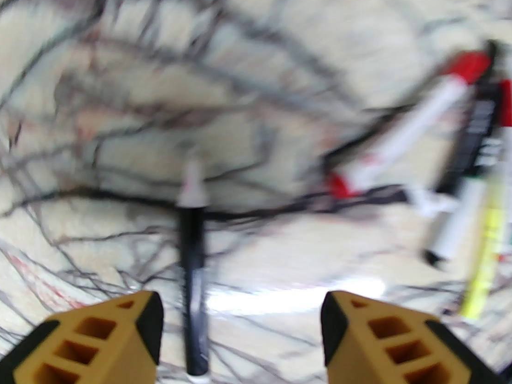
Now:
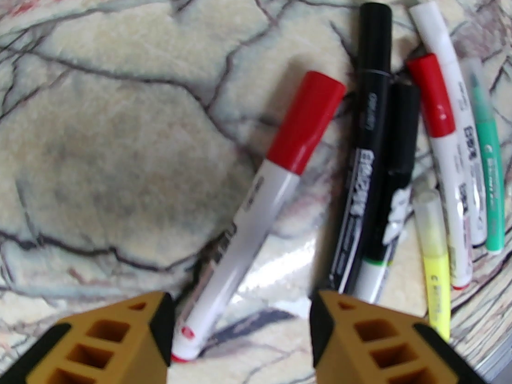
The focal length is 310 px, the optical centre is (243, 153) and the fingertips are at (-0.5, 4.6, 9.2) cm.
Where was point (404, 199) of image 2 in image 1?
[499, 144]
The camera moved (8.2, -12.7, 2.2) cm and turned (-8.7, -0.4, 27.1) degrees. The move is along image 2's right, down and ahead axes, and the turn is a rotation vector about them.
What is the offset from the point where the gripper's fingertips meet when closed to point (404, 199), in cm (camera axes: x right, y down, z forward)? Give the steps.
In image 1: (499, 144)
Lens distortion: too large to triangulate
Estimated depth ≈ 11.9 cm
Right of the camera ≈ 7.0 cm
Down from the camera ≈ 2.0 cm
From the fingertips = (right, down, depth) - fingertips = (7.0, 2.0, 11.9) - (-0.5, 4.6, 9.2) = (7.5, -2.6, 2.7) cm
Would closing now pinch that exact spot? no
